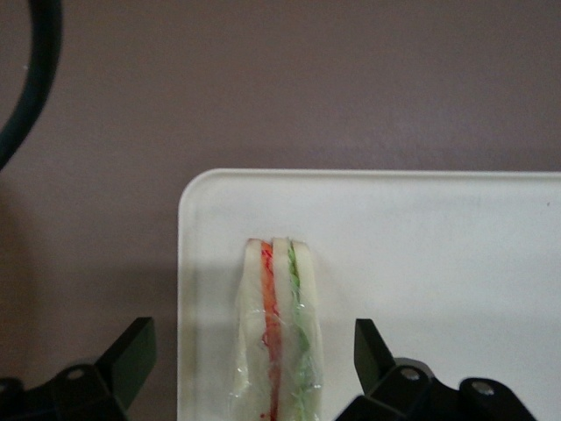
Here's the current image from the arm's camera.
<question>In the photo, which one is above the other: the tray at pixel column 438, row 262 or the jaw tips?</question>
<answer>The tray at pixel column 438, row 262.</answer>
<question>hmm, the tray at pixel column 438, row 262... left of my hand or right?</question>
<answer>right</answer>
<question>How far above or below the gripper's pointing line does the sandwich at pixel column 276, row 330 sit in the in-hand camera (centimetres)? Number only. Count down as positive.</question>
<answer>+3.2</answer>
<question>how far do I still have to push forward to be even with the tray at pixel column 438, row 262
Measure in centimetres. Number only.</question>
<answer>9.8</answer>
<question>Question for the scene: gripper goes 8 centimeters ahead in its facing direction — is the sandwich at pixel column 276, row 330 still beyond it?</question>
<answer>No.</answer>
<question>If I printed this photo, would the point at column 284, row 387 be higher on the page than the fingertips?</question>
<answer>No.</answer>
